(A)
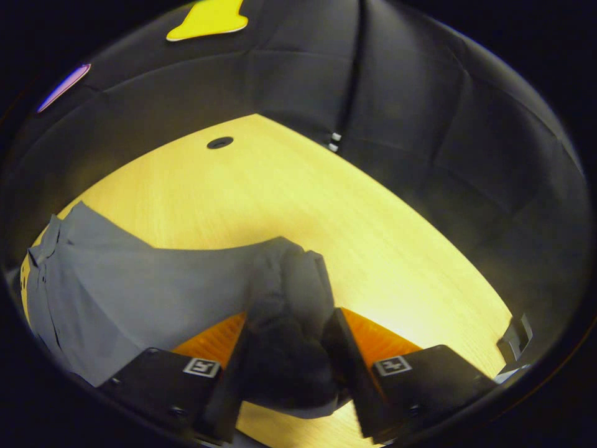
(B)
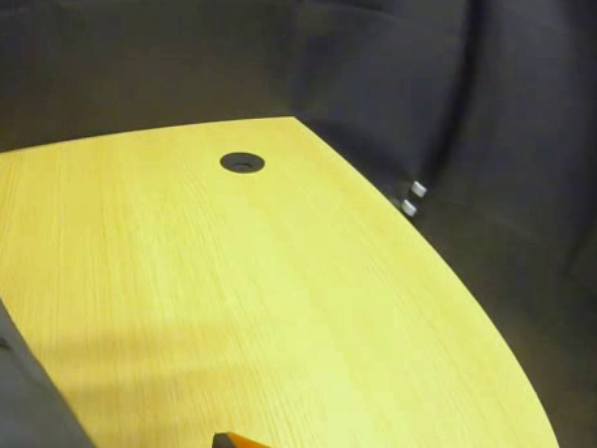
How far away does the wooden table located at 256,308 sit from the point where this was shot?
13.3 inches
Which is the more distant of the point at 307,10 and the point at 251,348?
the point at 307,10
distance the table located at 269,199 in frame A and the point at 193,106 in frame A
14.8 inches
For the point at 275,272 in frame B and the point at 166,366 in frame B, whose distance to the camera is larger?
the point at 275,272 in frame B
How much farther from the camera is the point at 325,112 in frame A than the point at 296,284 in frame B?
5.8 inches
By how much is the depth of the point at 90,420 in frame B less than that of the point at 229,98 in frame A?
6.7 inches
